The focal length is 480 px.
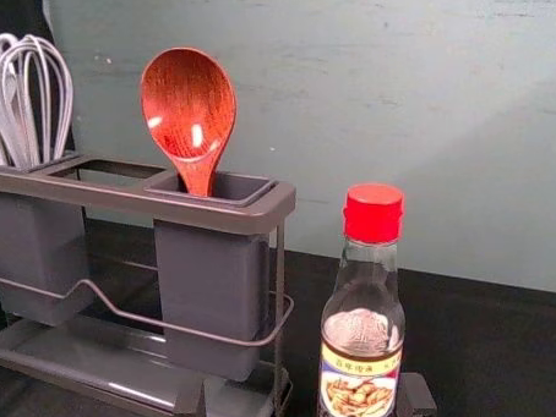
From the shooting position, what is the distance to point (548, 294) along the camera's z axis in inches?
19.07

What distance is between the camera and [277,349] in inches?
11.55

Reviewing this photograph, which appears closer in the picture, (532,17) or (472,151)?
(532,17)

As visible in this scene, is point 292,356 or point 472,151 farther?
point 472,151

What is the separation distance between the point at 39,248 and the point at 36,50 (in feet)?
0.422

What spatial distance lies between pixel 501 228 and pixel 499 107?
19.4 cm

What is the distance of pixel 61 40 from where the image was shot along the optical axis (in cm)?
89.8

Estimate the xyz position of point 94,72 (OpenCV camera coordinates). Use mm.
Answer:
(-344, -256, 900)

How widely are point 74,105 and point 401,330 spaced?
34.20 inches

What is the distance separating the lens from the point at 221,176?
0.981ft

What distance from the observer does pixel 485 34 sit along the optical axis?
68.6 centimetres

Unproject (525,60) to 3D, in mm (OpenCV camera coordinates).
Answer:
(348, -208, 681)

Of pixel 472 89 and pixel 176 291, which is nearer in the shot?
pixel 176 291

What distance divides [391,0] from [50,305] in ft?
2.037

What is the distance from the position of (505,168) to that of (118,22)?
69.5 cm

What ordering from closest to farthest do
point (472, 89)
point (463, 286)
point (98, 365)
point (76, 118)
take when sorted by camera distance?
point (98, 365)
point (463, 286)
point (472, 89)
point (76, 118)

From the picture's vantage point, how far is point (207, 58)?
281 mm

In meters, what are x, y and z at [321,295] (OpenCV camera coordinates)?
(0.043, 0.087, 0.480)

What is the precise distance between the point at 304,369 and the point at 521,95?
54.6 centimetres

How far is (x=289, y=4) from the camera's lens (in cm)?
75.4

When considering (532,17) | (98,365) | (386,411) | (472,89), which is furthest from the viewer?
(472,89)

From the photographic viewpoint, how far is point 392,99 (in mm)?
758

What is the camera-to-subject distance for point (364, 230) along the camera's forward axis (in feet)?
0.784
